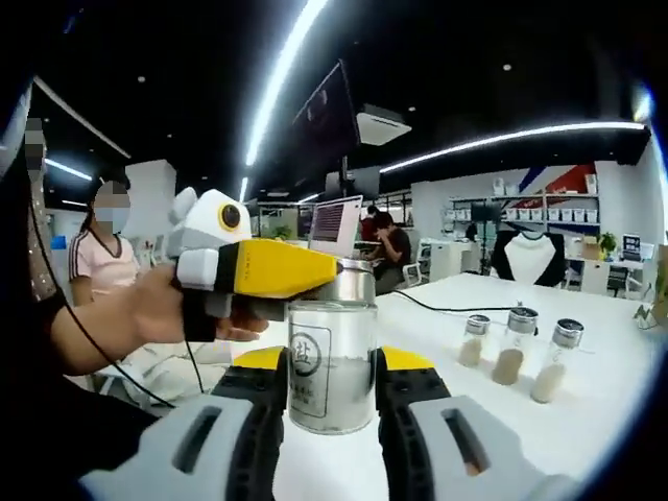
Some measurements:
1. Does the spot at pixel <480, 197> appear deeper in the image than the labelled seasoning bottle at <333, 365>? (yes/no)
yes
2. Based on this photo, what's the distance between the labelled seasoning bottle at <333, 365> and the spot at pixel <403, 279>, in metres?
2.040 metres
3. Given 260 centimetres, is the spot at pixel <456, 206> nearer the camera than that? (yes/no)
no
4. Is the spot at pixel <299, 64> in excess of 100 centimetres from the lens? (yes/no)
yes
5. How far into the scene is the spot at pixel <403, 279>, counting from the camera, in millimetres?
1992 millimetres
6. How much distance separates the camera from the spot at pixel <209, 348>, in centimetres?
37.2 centimetres
